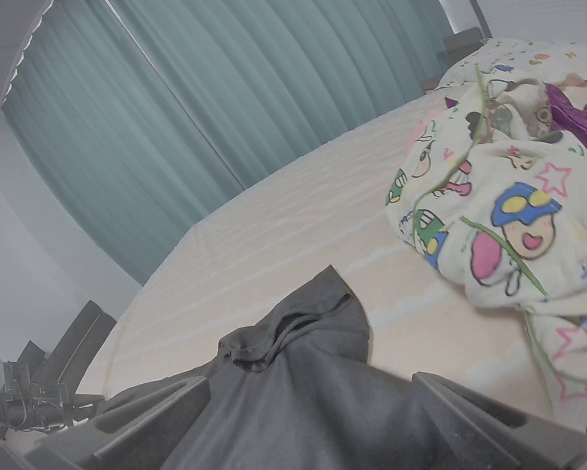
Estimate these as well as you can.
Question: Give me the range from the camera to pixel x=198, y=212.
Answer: 169 centimetres

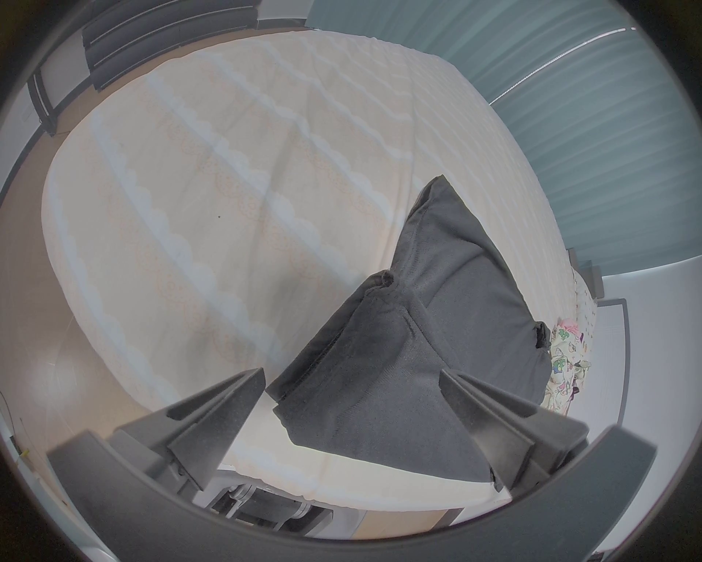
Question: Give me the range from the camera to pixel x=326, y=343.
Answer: 12 centimetres

